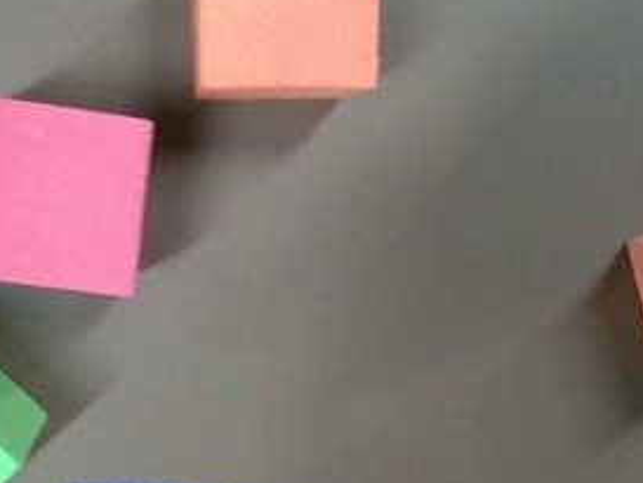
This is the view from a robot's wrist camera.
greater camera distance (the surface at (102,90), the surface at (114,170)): the surface at (102,90)
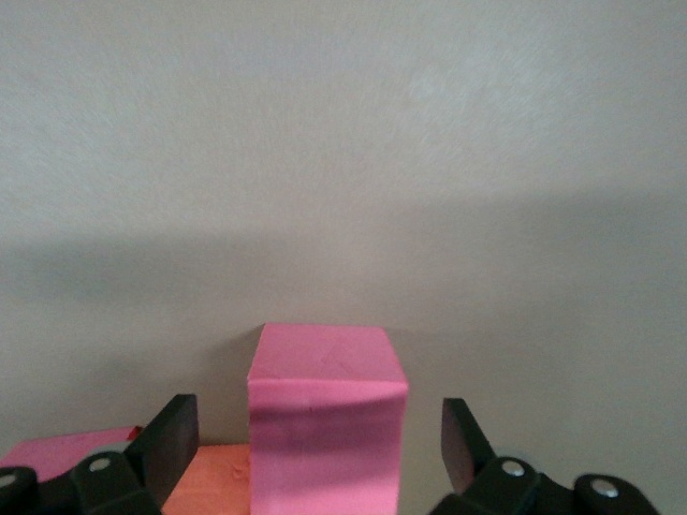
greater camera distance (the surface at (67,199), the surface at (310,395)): the surface at (67,199)
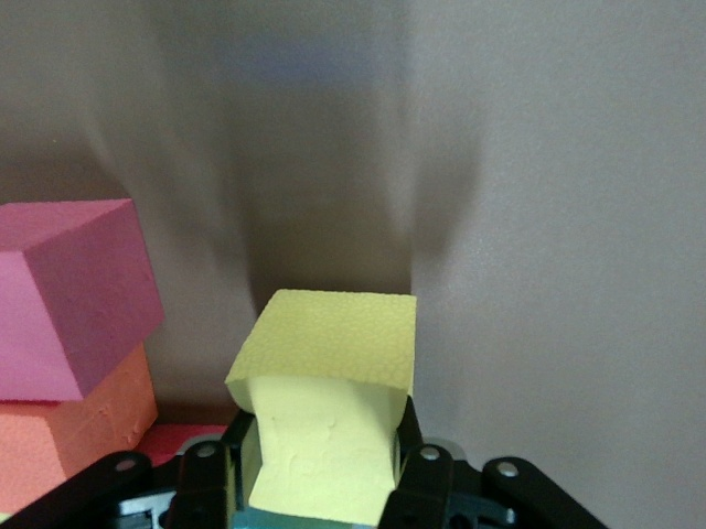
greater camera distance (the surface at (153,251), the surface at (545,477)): the surface at (153,251)
